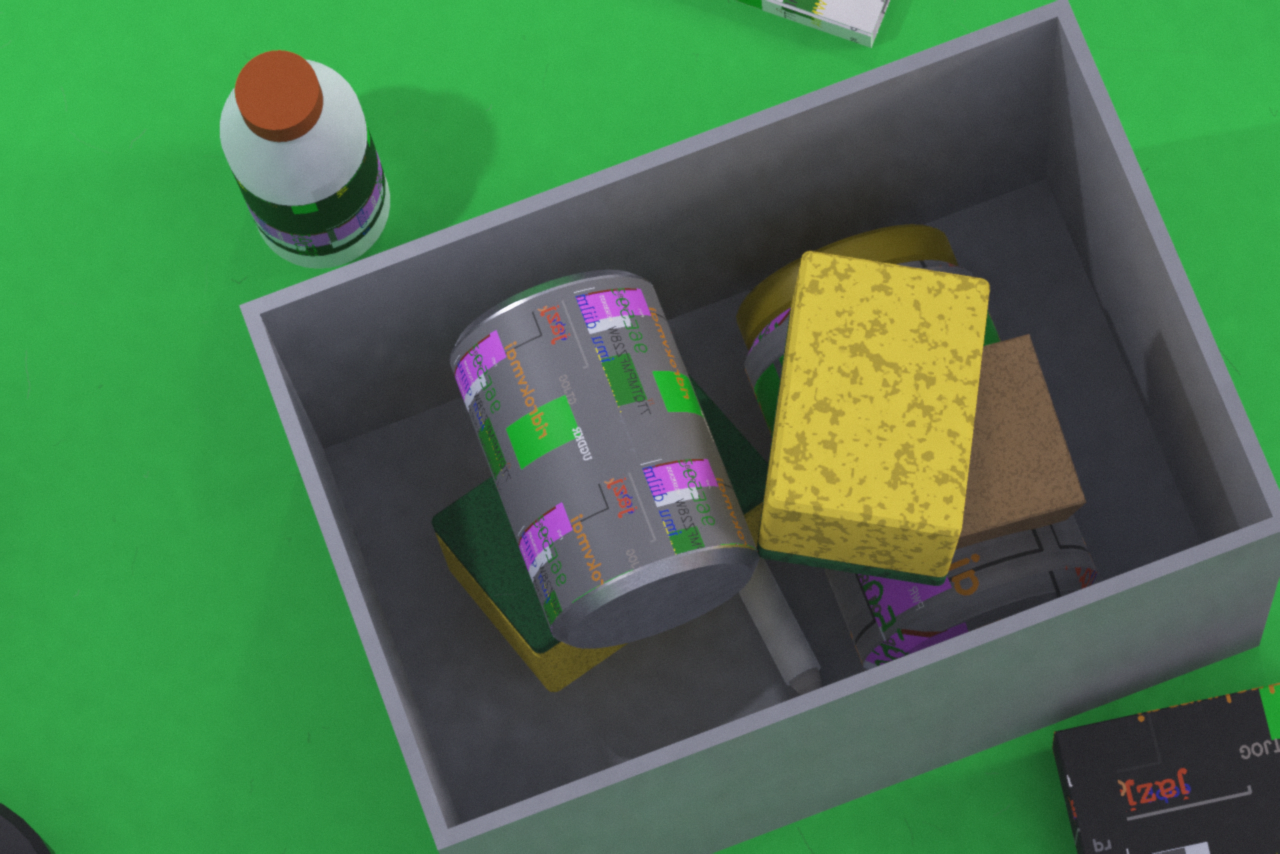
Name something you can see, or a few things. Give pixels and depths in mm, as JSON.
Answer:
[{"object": "can", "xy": [603, 459], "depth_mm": 1491}, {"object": "sponge", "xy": [874, 419], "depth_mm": 1503}]

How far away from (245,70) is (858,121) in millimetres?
219

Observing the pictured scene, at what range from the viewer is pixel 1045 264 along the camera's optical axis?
1692mm

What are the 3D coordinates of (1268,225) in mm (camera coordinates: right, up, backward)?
(235, 75, -1694)

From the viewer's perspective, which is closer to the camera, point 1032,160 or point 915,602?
point 915,602

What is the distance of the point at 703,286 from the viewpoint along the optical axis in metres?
1.673

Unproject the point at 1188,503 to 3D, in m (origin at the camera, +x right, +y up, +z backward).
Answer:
(0.200, -0.028, -1.653)

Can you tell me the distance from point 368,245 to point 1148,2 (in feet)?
1.017

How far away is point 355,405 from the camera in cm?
165.6

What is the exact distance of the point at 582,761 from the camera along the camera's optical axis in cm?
165.0

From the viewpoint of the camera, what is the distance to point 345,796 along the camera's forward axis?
5.430 ft

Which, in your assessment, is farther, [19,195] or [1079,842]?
[19,195]

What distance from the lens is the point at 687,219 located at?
1597mm

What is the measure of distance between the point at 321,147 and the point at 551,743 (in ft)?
0.763

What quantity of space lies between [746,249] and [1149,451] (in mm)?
167

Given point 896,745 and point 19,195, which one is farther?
point 19,195

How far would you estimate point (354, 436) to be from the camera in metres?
1.689

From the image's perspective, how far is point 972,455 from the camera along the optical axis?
5.103ft
